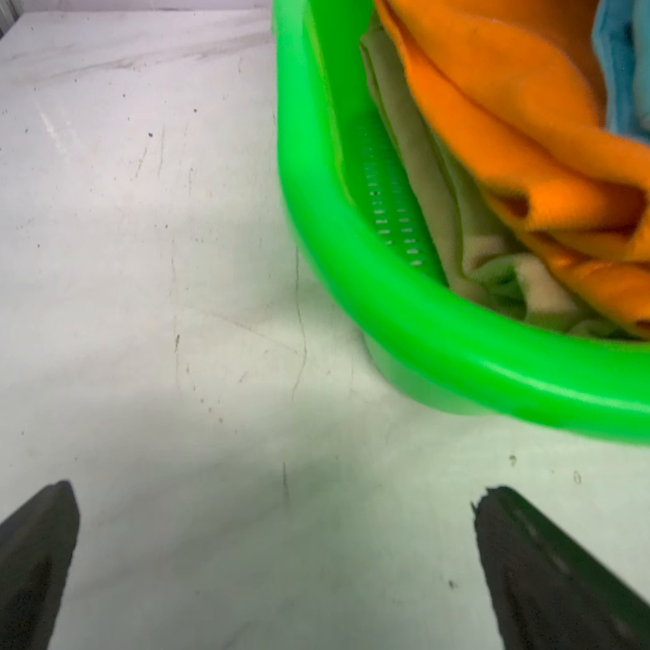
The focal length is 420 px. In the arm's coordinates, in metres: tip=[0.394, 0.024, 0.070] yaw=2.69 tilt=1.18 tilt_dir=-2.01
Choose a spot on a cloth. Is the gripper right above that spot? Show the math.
Cloth: at (648, 230)
Where the gripper would land: (293, 553)
Offset right in the picture: about 0.089 m
Offset up in the picture: about 0.050 m
Picture right, in the arm's axes = (cos(yaw), sin(yaw)) = (cos(2.69), sin(2.69)) = (-0.900, 0.436)
Picture up, in the arm's axes = (-sin(yaw), cos(yaw)) = (-0.436, -0.900)
Move = offset right * picture right + offset up * picture up = 0.089 * (-0.900, 0.436) + 0.050 * (-0.436, -0.900) = (-0.102, -0.006) m
Goal = tip + move = (0.394, 0.024) + (-0.102, -0.006) = (0.292, 0.018) m
Length of the move = sqrt((-0.102)^2 + (-0.006)^2) = 0.102 m
Lined up (within 0.02 m)? 0.102 >= 0.02, so no
